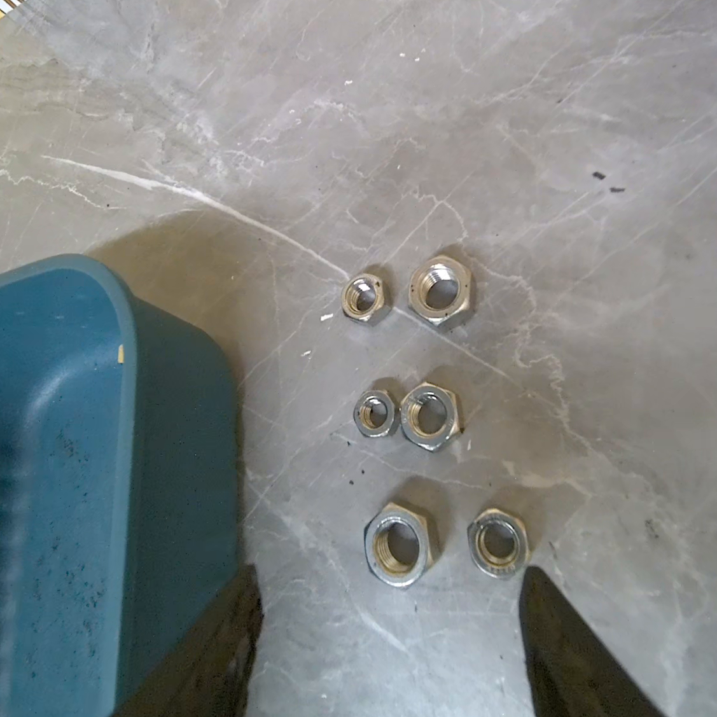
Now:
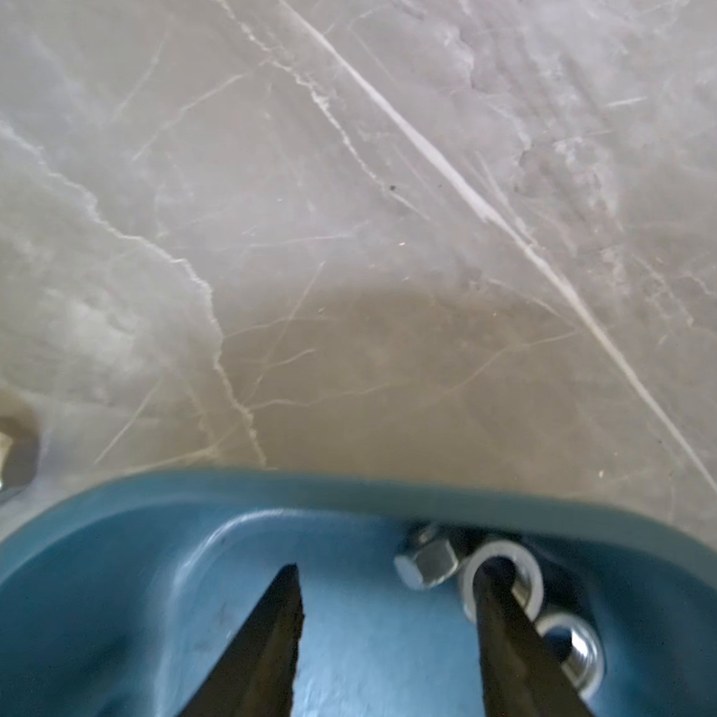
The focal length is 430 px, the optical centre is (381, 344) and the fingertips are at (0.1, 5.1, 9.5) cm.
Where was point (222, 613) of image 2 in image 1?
[60, 436]
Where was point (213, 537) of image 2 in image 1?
[48, 391]
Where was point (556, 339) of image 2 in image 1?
[196, 222]
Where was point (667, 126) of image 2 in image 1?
[229, 73]
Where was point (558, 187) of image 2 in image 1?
[182, 146]
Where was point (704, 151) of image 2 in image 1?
[251, 69]
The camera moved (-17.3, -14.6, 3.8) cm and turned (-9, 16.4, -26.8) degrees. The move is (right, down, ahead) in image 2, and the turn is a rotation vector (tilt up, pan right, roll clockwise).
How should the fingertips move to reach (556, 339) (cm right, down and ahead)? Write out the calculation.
In image 1: (196, 222)
Lens distortion: small
Without the rotation = (196, 222) rotated by (9, -16.4, 26.8) degrees = (126, -6)
Parallax in x = 126 - 556 = -430 px
Pixels from centre = 126 - 381 = -255 px
Depth = (focal length · move right - pixels from centre · move ahead) / parallax = (430 · (-17.3) - (-255) · 3.8) / (-430) = (-7439 - (-969)) / (-430) = -6470 / (-430) = 15.0 cm
Right of the camera = (x - centre x) · depth / focal length = (556 - 381) · 15.0 / 430 = 6.1 cm
Down from the camera = (y - centre y) · depth / focal length = (339 - 344) · 15.0 / 430 = -0.2 cm
Offset = (right, down, depth) - fingertips = (6.1, -0.2, 15.0) - (0.1, 5.1, 9.5) = (6.0, -5.3, 5.5) cm
Between the fingers? no
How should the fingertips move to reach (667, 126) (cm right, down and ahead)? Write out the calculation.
In image 1: (229, 73)
Lens distortion: small
Without the rotation = (229, 73) rotated by (9, -16.4, 26.8) degrees = (248, -158)
Parallax in x = 248 - 667 = -419 px
Pixels from centre = 248 - 381 = -133 px
Depth = (focal length · move right - pixels from centre · move ahead) / parallax = (430 · (-17.3) - (-133) · 3.8) / (-419) = (-7439 - (-505.4)) / (-419) = -6933.6 / (-419) = 16.5 cm
Right of the camera ≈ 10.9 cm
Down from the camera ≈ -7.9 cm
Offset = (right, down, depth) - fingertips = (10.9, -7.9, 16.5) - (0.1, 5.1, 9.5) = (10.8, -13.0, 7.0) cm
Between the fingers? no
